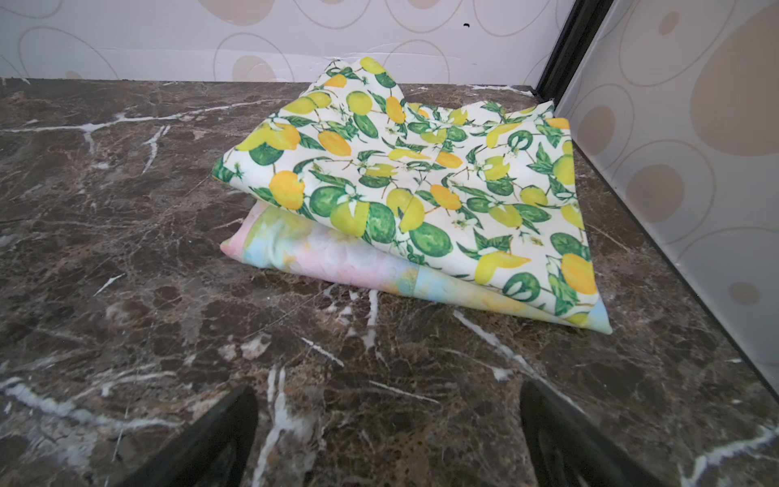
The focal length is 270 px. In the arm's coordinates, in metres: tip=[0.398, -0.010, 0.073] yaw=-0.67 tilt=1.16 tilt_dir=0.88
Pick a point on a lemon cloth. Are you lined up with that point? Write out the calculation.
Lemon cloth: at (450, 186)
Spot straight below the gripper: (383, 426)
Error right in the image ≈ 0.043 m
Error up in the image ≈ 0.130 m
Image right, in the arm's axes = (cos(yaw), sin(yaw)) = (cos(-0.67), sin(-0.67)) = (0.784, -0.621)
Image up, in the arm's axes = (-sin(yaw), cos(yaw)) = (0.621, 0.784)
Move = error right * image right + error up * image up = 0.043 * (0.784, -0.621) + 0.130 * (0.621, 0.784) = (0.114, 0.075) m
New position = tip + move = (0.398, -0.010) + (0.114, 0.075) = (0.512, 0.065) m
Length of the move = sqrt(0.114^2 + 0.075^2) = 0.136 m
Lined up (within 0.02 m)? 0.136 >= 0.02, so no
